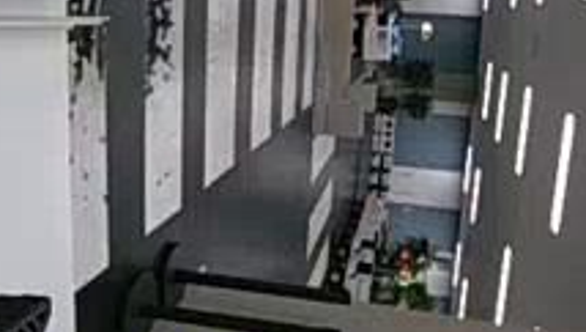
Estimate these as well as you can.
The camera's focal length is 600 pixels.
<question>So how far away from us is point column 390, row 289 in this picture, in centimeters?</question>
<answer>1068.1cm</answer>
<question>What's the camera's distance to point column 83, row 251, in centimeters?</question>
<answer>210.4cm</answer>
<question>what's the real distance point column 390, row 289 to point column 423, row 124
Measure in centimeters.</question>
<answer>437.2cm</answer>
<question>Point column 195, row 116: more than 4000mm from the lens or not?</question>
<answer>No</answer>
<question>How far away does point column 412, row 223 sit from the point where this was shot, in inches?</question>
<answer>543.3in</answer>
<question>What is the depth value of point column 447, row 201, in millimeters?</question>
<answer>13632mm</answer>
